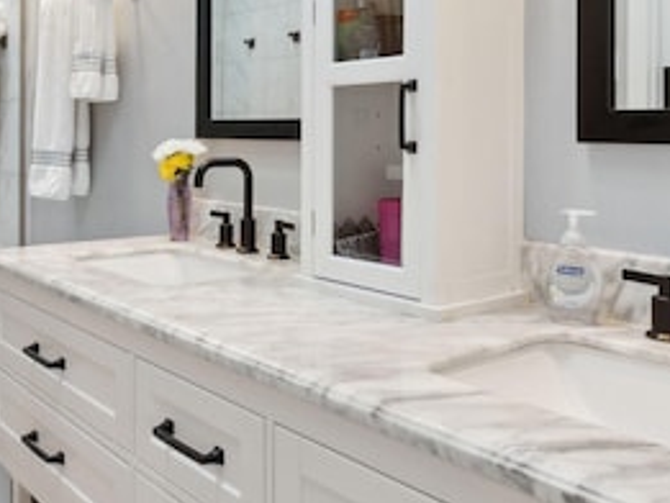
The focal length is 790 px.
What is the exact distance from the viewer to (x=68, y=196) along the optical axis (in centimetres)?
248

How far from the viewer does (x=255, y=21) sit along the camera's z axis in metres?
1.87

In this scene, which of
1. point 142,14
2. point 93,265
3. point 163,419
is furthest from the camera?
point 142,14

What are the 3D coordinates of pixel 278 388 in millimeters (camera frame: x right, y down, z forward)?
(-71, 157, 946)

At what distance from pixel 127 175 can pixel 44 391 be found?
1.05 meters

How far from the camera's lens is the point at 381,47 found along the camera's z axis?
129 cm

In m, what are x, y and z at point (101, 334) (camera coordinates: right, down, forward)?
(-0.39, 0.14, 1.28)

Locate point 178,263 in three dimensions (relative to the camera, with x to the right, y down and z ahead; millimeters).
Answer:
(-393, 25, 1931)

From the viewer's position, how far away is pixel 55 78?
2.44 metres

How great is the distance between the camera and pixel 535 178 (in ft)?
4.46

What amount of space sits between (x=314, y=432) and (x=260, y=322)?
0.93 feet

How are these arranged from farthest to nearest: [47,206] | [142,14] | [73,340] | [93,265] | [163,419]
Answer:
[47,206] > [142,14] > [93,265] > [73,340] > [163,419]

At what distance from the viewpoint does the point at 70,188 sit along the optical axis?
2.47 m

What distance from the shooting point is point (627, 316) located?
125cm

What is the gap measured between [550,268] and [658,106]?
303 millimetres

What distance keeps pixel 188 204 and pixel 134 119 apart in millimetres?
500

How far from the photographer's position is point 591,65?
1.26 metres

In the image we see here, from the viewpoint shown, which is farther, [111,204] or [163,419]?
[111,204]

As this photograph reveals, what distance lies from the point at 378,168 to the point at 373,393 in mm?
554

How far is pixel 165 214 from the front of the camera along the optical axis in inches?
87.5

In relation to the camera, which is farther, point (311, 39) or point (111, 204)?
point (111, 204)

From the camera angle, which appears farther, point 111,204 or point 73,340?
point 111,204

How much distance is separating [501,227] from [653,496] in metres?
0.73
